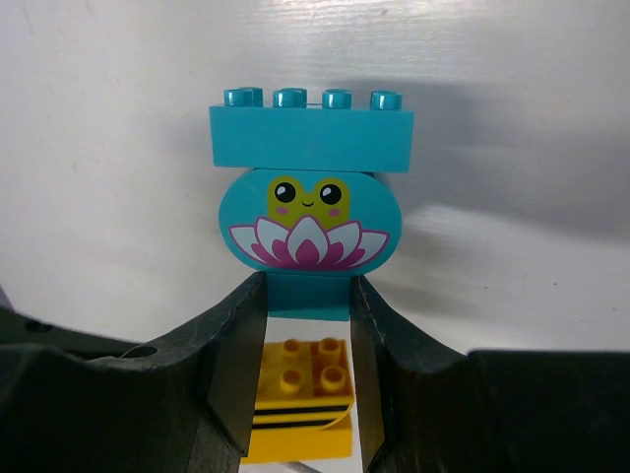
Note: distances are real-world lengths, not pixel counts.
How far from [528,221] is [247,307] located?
12.5cm

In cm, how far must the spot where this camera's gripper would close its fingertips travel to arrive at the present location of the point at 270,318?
13.5

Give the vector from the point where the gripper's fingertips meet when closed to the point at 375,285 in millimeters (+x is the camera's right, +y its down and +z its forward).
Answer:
(35, 10, 69)

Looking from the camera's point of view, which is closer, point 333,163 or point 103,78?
point 333,163

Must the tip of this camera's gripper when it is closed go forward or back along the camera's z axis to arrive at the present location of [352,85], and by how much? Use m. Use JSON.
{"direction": "forward", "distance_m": 0.022}

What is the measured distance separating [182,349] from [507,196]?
14.2cm

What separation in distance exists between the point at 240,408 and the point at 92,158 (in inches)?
10.24

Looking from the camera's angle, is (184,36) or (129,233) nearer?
(184,36)

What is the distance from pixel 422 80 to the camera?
157 mm

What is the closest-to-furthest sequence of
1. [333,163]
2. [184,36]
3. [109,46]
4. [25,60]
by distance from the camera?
[333,163] < [184,36] < [109,46] < [25,60]

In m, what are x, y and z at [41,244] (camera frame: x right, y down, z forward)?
(-0.293, 0.011, 0.399)

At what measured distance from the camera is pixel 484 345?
0.668 feet

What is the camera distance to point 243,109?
11.8 centimetres

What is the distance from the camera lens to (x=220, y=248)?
265 mm

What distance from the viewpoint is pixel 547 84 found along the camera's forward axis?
0.455 ft

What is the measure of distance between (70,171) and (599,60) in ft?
1.14

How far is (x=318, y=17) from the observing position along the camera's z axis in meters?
0.16

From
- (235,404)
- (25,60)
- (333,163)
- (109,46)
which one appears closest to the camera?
(235,404)

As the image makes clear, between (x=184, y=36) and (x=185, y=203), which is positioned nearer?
(x=184, y=36)

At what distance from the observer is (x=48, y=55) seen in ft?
0.83

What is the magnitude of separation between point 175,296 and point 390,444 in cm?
28.8

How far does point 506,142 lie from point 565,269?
0.204 ft

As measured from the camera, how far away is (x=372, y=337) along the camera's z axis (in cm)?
8.5

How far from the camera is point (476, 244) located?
17.9 cm

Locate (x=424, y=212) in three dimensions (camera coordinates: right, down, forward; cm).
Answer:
(4.8, -1.1, 18.4)

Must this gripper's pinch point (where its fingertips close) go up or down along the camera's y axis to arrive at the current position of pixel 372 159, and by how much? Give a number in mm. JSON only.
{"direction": "up", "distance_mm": 42}

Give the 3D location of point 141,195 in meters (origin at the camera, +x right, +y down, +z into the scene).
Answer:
(-0.131, -0.028, 0.278)
